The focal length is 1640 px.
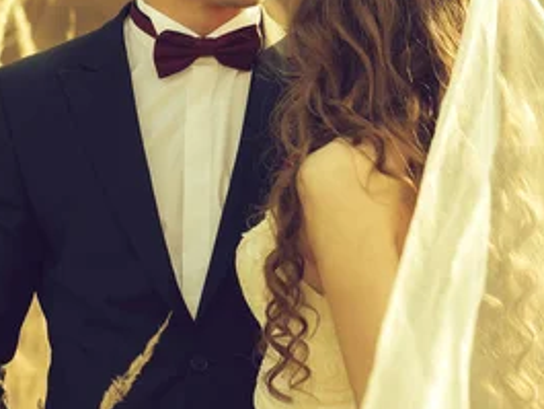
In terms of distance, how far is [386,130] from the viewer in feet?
6.42

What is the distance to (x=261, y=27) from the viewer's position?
8.52 feet

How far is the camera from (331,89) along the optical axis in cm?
203

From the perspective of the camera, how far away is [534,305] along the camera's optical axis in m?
1.78

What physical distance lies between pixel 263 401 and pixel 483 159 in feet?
2.14

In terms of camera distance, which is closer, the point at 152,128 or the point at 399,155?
the point at 399,155

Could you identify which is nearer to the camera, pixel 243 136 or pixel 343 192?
pixel 343 192

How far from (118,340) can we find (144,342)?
41 mm

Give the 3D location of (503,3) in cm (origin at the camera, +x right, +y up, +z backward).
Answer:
(27, 23, -190)

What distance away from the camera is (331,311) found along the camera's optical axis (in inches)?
78.9

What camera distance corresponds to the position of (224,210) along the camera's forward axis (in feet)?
7.74

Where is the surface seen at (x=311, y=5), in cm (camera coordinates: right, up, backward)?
(5, 25, -206)

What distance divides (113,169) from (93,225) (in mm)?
90

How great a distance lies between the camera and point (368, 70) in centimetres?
201

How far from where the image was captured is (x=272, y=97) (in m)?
2.44

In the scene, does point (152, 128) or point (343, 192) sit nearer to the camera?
point (343, 192)

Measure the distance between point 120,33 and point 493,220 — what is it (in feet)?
3.45

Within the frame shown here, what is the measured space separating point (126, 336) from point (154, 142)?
33 cm

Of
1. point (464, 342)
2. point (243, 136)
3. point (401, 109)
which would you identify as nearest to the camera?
point (464, 342)

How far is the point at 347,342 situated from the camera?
6.42 ft

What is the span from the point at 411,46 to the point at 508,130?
0.29 metres

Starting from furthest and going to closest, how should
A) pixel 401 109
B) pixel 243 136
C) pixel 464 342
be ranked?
pixel 243 136
pixel 401 109
pixel 464 342

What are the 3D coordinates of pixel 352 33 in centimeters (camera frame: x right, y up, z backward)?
(10, 21, -203)
